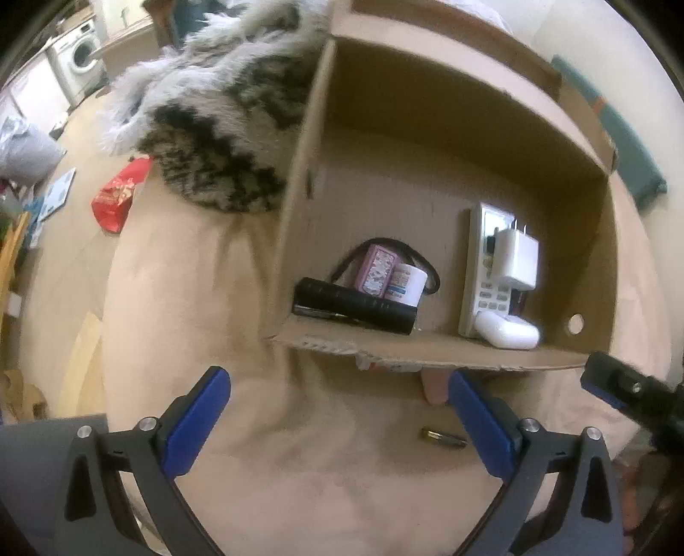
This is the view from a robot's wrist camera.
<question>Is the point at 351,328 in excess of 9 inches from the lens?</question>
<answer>no</answer>
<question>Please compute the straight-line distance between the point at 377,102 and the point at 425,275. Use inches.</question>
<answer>5.6</answer>
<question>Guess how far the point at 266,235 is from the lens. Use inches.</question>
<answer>8.3</answer>
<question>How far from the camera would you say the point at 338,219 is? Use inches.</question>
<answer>8.2</answer>
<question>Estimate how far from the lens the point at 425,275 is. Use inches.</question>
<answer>7.6</answer>
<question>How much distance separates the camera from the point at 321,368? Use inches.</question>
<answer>7.3</answer>
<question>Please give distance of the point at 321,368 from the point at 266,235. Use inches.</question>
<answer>4.5</answer>
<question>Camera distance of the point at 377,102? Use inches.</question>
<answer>6.6</answer>
